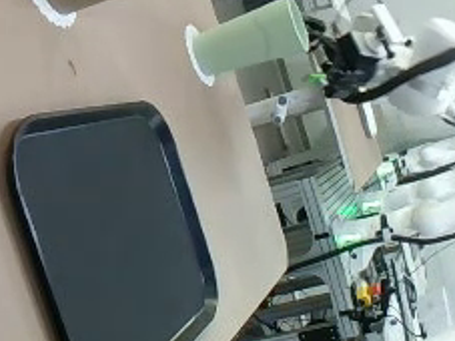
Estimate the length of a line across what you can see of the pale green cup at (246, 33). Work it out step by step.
True size ≈ 7.4 cm
Edges: (241, 16), (257, 64)
Size in pixels = sqrt((257 - 241)^2 + (64 - 16)^2) = 51 px
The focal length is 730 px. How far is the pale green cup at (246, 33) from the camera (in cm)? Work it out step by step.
Depth = focal length * true size / size in pixels = 730 * 7.4 / 51 = 105.9 cm
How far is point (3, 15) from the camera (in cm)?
58.6
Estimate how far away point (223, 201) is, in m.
1.005
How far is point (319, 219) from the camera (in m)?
2.557
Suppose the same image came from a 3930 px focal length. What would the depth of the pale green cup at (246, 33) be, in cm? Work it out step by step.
Depth = focal length * true size / size in pixels = 3930 * 7.4 / 51 = 570.2 cm
